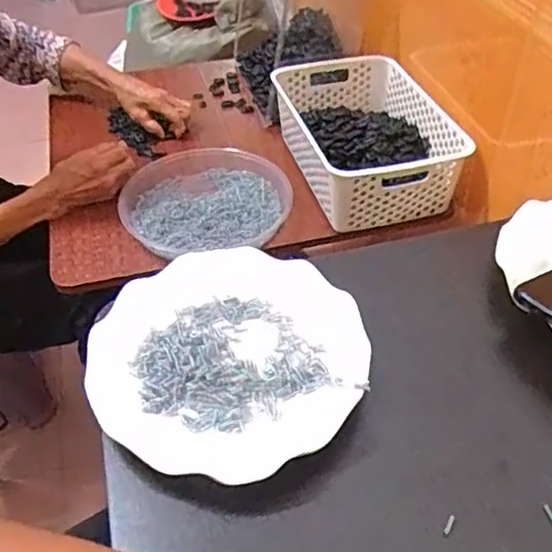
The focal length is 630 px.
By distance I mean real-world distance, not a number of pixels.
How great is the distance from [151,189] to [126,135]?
0.228 meters

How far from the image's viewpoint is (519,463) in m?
0.390

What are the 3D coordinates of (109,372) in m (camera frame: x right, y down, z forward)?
(-0.109, 0.064, 0.419)

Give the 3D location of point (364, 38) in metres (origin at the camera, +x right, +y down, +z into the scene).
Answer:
(0.156, -0.416, 1.078)

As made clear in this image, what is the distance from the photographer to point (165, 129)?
1081 mm

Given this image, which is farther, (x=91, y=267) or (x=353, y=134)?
(x=353, y=134)

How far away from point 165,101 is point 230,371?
28.77 inches

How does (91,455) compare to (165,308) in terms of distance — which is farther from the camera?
(91,455)

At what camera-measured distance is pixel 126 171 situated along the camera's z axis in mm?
948

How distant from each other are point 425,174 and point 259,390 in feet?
1.651

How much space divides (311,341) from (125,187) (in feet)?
1.871

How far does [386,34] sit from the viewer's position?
1.063 meters

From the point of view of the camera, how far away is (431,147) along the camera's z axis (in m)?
0.928

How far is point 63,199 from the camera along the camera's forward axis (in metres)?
0.915

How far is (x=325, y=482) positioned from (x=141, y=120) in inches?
35.12

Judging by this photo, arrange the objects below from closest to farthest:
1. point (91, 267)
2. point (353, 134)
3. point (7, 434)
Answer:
point (91, 267) < point (353, 134) < point (7, 434)

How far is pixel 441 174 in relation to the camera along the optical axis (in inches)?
32.86

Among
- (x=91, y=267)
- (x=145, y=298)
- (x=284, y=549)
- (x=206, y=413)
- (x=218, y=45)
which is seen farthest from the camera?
(x=218, y=45)

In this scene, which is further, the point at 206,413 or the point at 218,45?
the point at 218,45

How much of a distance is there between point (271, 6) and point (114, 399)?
4.134 ft

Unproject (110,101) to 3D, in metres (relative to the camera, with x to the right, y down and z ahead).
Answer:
(-0.303, -0.320, 1.148)

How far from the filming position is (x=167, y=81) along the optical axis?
128.5 centimetres

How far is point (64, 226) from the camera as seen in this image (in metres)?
0.910
